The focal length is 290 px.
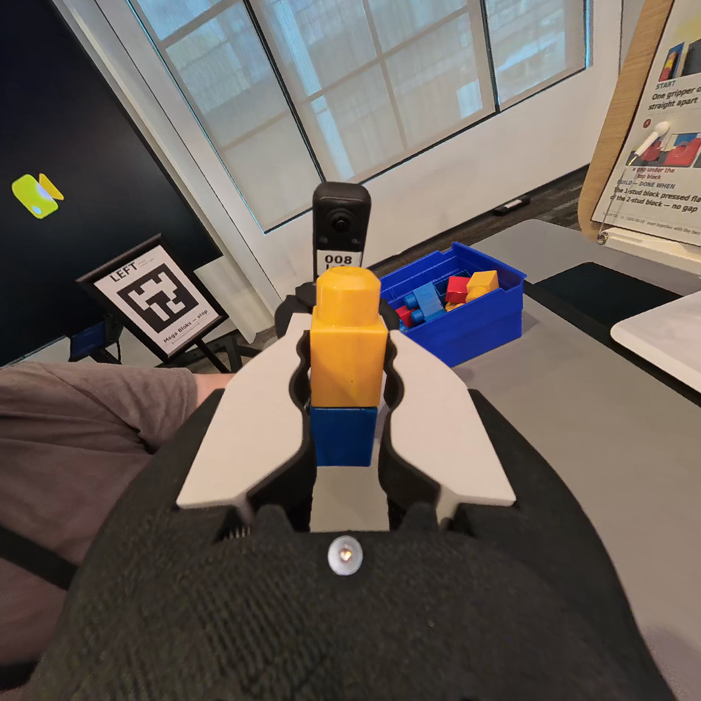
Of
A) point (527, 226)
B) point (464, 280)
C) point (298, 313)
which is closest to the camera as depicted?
point (298, 313)

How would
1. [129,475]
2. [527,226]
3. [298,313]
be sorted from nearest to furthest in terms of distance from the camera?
[298,313]
[129,475]
[527,226]

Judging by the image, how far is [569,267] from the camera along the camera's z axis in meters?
0.514

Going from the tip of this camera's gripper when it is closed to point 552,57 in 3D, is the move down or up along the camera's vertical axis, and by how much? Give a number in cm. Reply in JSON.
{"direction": "up", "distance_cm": 229.3}

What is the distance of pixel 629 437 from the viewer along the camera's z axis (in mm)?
280

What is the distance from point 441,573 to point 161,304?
1.041 m

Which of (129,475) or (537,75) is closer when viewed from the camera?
(129,475)

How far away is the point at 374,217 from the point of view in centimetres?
275.3

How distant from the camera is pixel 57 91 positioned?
1.052m

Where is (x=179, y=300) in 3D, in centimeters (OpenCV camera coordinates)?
(-53.4, -15.7, 91.8)

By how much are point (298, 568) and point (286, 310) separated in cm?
20.4

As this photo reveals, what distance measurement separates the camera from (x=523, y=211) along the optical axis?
2.567m

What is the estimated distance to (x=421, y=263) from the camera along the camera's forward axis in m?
0.558

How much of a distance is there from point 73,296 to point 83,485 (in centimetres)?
162.9

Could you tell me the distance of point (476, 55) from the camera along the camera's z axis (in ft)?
7.466

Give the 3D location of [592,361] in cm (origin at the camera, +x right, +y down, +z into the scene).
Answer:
(29.4, 1.3, 35.7)

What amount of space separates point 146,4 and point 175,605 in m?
3.373

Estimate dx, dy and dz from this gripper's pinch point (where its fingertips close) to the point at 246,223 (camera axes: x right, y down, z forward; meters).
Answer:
(-0.948, -1.153, 2.542)

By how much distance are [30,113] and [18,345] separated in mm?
1123

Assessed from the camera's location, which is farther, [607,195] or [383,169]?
[383,169]

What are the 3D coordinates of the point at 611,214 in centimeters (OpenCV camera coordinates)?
(26.8, -14.0, 30.3)

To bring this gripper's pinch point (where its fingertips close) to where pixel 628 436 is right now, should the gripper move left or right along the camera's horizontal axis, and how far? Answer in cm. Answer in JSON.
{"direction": "right", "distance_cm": 26.7}

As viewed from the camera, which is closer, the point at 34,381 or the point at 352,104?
the point at 34,381

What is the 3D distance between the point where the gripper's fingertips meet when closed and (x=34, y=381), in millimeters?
374

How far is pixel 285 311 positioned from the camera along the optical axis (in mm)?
236

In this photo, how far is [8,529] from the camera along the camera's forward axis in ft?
0.809

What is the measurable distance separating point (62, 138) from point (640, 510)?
185.2 centimetres
